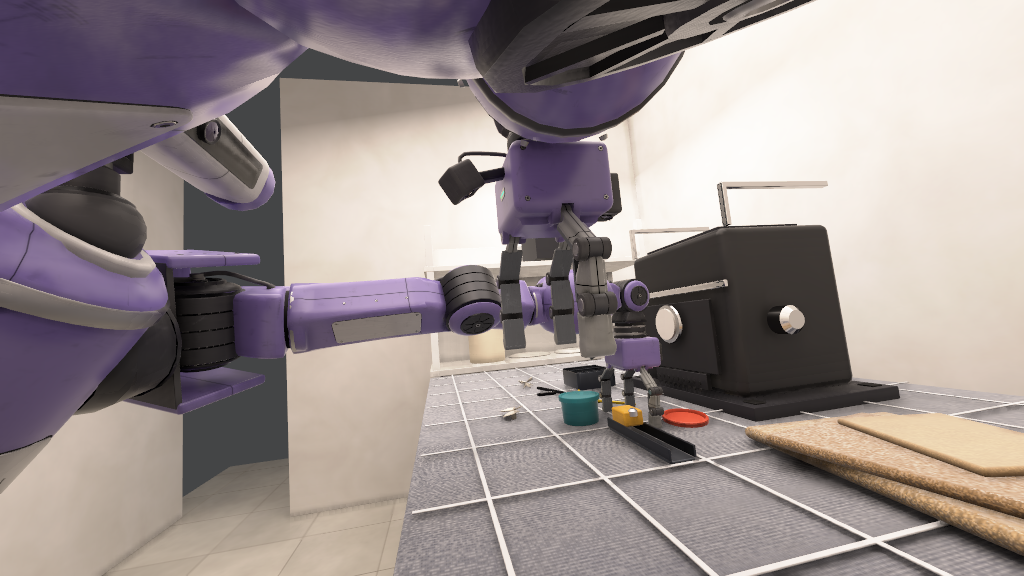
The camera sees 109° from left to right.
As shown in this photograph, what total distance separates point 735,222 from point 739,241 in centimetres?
122.8

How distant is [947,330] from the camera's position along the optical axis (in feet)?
3.51

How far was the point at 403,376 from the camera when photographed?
2.19 metres

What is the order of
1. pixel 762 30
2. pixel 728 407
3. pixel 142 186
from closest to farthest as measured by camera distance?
pixel 728 407, pixel 762 30, pixel 142 186

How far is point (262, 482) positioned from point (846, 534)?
319.7cm

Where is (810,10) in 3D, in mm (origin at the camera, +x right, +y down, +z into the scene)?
(1125, -1046, 1386)

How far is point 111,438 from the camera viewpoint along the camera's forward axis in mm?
1691

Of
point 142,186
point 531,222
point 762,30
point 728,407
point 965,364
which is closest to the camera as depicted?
point 531,222

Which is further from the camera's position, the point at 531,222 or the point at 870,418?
the point at 870,418

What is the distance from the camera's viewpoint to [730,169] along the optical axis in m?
1.80

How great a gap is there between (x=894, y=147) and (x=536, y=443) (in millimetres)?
1465

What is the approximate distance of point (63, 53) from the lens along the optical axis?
4.1cm

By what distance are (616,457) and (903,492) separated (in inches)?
11.87

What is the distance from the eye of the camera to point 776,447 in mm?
506

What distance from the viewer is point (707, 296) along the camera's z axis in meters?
0.80

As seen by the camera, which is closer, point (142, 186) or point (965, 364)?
point (965, 364)

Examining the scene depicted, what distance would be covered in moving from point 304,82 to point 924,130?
9.464 ft

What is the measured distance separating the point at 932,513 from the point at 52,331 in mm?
725

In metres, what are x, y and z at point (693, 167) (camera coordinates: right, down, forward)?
(1.013, -0.672, 2.052)

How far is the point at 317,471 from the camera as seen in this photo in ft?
6.70

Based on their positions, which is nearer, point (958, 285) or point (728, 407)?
point (728, 407)

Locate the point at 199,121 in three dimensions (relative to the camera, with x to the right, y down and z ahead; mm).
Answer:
(-67, -36, 79)

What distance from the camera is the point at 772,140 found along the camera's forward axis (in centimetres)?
157.2
